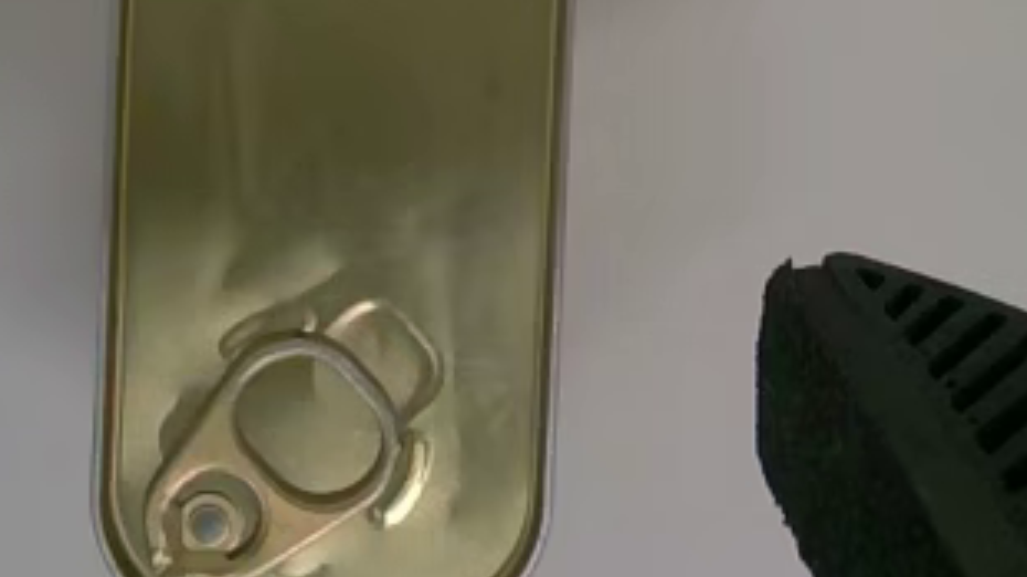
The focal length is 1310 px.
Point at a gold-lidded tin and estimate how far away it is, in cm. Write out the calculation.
Position in the image: (346, 84)
Edges: (112, 227), (559, 246)
Apparent span = √((559 - 112)² + (246 - 227)²) = 447 px
Actual span ≈ 5.5 cm
Distance = focal length × actual span / apparent span = 1310 × 5.5 / 447 = 16.1 cm
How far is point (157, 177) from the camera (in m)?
0.160
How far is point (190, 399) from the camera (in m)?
0.161
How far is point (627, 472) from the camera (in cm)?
21.2
